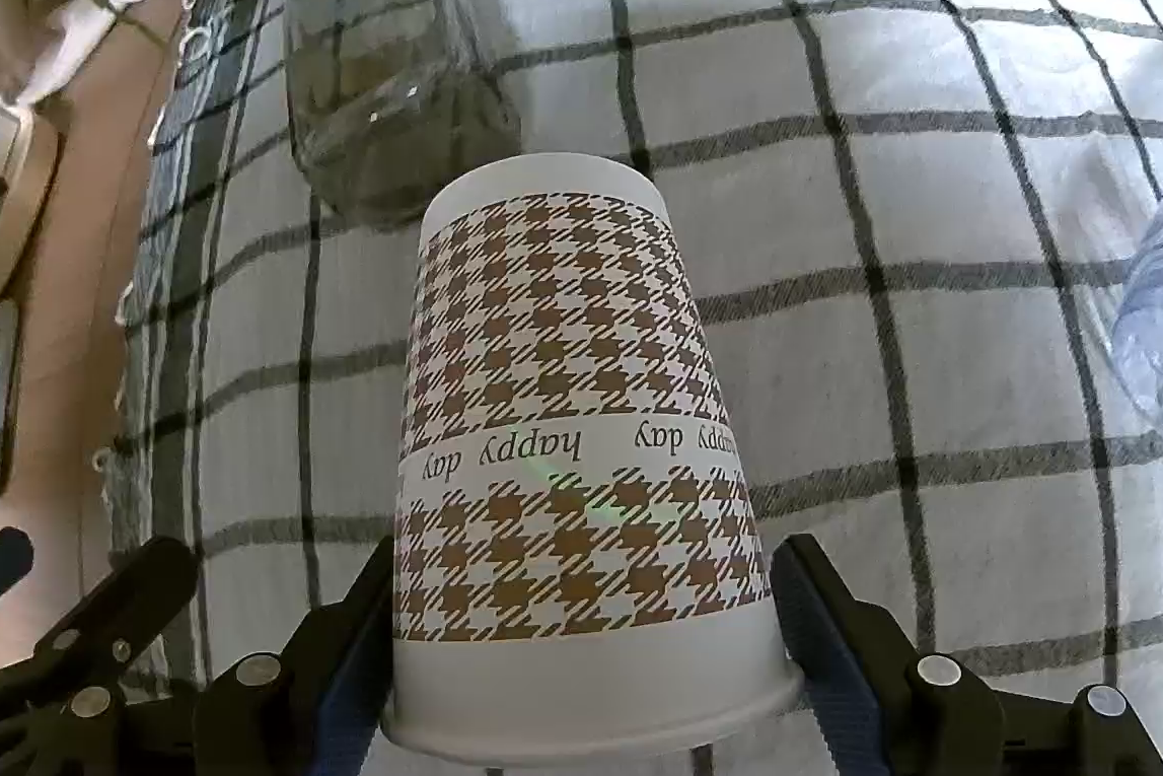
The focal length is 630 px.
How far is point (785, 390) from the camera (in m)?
0.156
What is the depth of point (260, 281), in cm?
20.9
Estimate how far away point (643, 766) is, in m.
0.142
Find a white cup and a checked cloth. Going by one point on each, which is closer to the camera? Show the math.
White cup: at (584, 604), depth ≈ 7.1 cm
Checked cloth: at (911, 172), depth ≈ 15.8 cm
Comparison: 7.1 < 15.8
Closer to the camera: white cup
